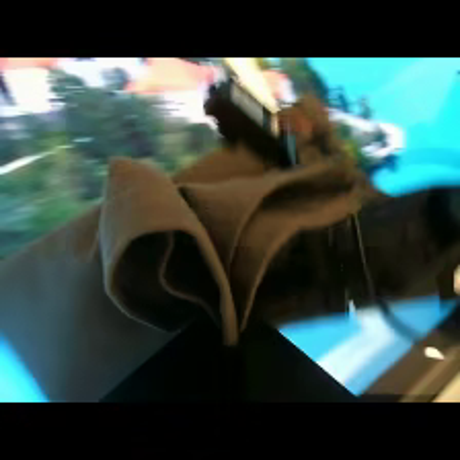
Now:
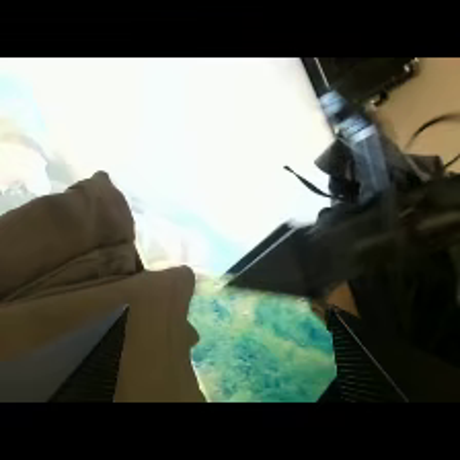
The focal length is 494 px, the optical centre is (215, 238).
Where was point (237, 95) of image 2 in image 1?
out of view
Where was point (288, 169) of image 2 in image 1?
out of view
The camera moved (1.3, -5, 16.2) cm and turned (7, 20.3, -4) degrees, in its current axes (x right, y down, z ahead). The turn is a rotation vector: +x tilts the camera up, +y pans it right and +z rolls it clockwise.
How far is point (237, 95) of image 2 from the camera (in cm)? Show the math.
Same point in image 1: out of view, so can't triangulate
Depth: about 60.7 cm
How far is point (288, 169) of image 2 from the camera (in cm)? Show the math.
Same point in image 1: out of view, so can't triangulate
Depth: about 63.4 cm
